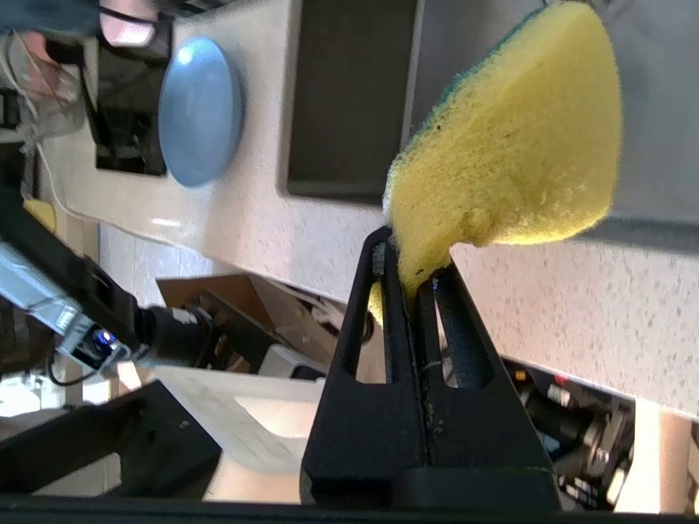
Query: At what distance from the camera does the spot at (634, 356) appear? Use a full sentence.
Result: The distance between the lens and the spot at (634, 356) is 30.6 cm.
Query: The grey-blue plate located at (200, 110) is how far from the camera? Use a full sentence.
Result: From where the picture was taken, the grey-blue plate located at (200, 110) is about 66.4 cm away.
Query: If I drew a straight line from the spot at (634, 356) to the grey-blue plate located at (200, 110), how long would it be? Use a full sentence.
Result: Measured in 3D, the distance from the spot at (634, 356) to the grey-blue plate located at (200, 110) is 60.3 cm.
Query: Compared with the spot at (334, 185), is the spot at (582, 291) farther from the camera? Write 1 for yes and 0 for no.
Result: 0
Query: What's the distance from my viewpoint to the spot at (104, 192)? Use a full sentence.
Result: Looking through the camera, the spot at (104, 192) is about 95.4 cm away.
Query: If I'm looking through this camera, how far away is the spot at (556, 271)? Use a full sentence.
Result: Seen from the camera, the spot at (556, 271) lies at a depth of 34.0 cm.
